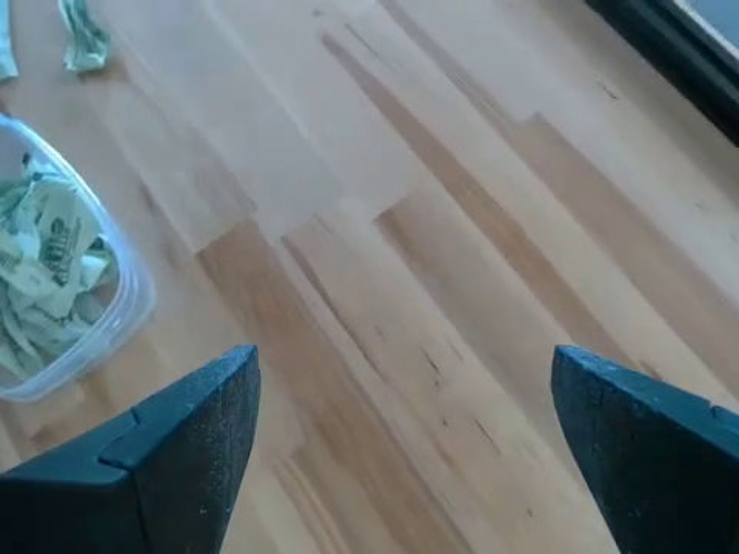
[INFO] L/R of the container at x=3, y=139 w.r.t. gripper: left
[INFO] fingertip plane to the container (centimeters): 21.4
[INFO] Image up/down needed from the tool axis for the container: up
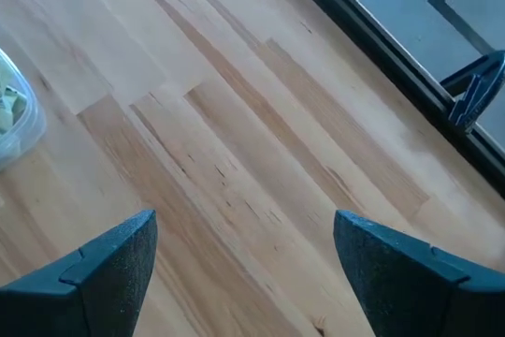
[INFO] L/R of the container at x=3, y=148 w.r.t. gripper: left
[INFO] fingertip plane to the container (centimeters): 12.0
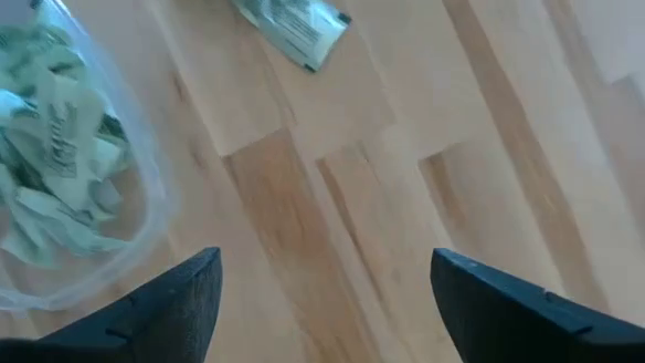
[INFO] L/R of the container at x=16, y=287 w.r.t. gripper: left
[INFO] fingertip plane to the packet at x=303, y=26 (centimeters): 9.9
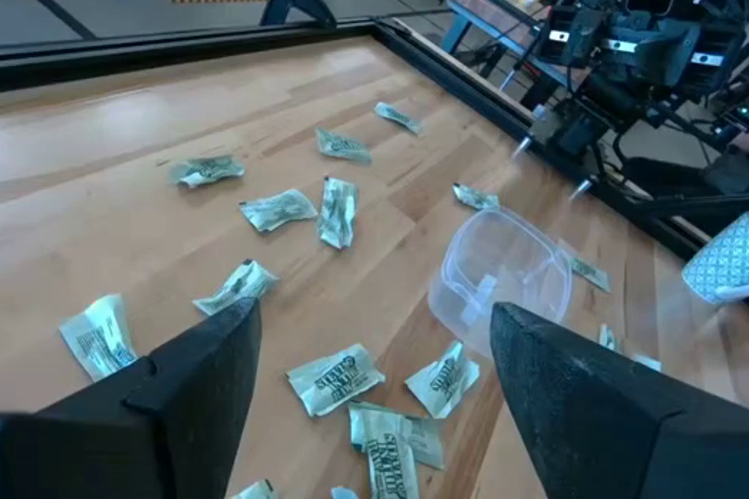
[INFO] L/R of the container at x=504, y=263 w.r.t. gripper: right
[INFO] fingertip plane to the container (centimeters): 29.3
